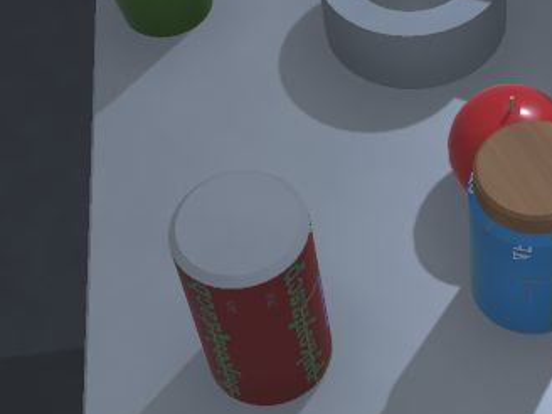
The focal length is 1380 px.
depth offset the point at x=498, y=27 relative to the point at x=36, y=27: -125.4 cm.
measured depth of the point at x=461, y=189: 78.4 cm.
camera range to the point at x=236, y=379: 69.8 cm.
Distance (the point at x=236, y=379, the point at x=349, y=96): 21.5 cm.
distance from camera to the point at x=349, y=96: 83.4 cm.
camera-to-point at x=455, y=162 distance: 74.6 cm.
